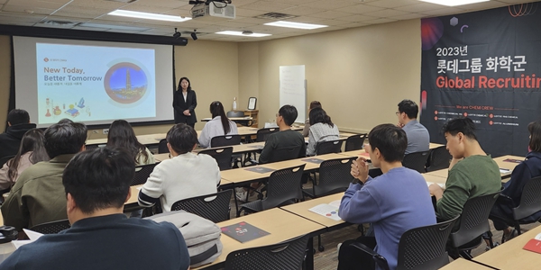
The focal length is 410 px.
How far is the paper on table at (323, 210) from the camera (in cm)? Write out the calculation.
Opposite edges: (308, 209), (339, 207)
Physical span ≈ 19.6 cm
Span in pixels = √((339 − 308)² + (209 − 207)²) = 31 px
Distance from the camera = focal length × physical span ÷ span in pixels = 410 × 19.6 ÷ 31 = 259.2 cm
